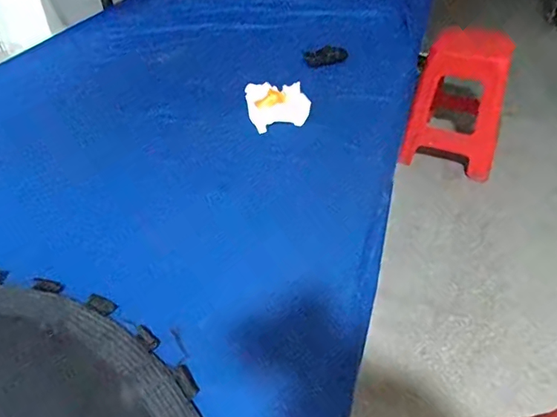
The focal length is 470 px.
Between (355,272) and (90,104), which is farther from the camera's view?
(90,104)

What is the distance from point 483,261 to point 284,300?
1223 mm

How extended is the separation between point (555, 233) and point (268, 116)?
3.971ft

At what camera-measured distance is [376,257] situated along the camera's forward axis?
679mm

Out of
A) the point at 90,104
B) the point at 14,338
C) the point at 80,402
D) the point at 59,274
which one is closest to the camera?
the point at 80,402

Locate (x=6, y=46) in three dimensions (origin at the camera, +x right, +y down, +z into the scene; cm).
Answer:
(-101.2, -60.4, 174.2)

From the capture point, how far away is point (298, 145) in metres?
0.897

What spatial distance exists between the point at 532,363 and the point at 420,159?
0.870 m

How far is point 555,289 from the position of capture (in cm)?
141.4

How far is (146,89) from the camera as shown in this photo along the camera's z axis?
1106mm

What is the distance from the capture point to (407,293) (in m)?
1.504

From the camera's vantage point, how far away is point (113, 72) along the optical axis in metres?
1.134

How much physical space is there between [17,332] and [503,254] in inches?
59.38

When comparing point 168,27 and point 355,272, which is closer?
point 355,272

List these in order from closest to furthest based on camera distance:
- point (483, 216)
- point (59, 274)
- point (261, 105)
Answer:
1. point (59, 274)
2. point (261, 105)
3. point (483, 216)

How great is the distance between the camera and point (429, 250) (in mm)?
1661

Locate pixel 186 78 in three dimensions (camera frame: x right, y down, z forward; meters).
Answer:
(-0.221, -0.315, 1.130)

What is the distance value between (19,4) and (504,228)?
6.206ft

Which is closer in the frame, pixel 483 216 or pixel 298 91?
pixel 298 91

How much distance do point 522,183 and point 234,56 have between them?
3.881ft

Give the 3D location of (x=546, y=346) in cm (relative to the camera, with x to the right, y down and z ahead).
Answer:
(79.9, 41.1, 139.8)

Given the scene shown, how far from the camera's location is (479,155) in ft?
6.432

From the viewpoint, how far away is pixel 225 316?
57.0 cm
